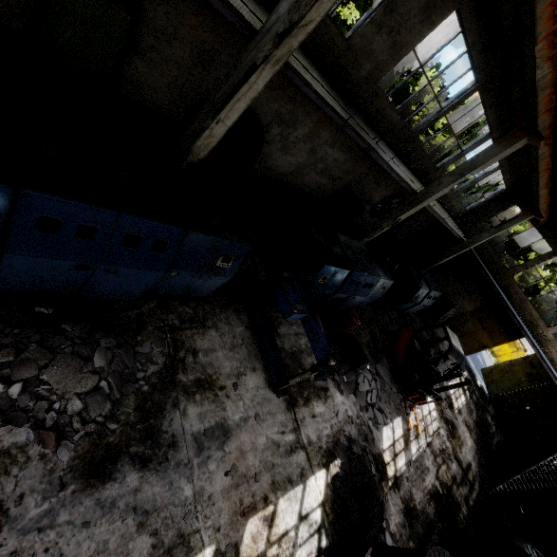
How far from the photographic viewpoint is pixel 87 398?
403 cm

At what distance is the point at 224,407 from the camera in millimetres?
5884

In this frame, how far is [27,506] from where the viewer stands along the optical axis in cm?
341

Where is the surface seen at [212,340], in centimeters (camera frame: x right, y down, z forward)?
(-142, 130, 643)

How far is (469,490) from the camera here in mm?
12000

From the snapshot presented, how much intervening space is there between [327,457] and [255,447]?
2263mm

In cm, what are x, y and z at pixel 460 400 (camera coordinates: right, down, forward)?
(954, 643, 1651)

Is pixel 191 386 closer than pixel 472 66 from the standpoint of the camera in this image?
Yes

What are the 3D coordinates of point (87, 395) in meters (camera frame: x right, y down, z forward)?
(-2.58, 1.57, 4.05)

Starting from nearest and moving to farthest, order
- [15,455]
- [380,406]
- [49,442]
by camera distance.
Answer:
[15,455] → [49,442] → [380,406]

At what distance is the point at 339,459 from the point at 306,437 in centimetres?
113

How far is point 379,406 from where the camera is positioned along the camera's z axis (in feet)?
33.2

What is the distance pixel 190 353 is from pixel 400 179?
943cm

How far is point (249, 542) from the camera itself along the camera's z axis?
505 cm

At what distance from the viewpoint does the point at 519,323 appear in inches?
720

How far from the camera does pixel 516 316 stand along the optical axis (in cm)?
1851

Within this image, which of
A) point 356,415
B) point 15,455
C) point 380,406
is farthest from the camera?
point 380,406

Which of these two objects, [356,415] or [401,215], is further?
[401,215]

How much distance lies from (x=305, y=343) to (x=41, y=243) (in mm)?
6752

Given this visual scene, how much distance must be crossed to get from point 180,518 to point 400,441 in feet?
26.0

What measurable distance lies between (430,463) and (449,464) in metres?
1.70

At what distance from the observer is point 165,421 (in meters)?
4.96

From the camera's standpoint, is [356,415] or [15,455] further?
[356,415]
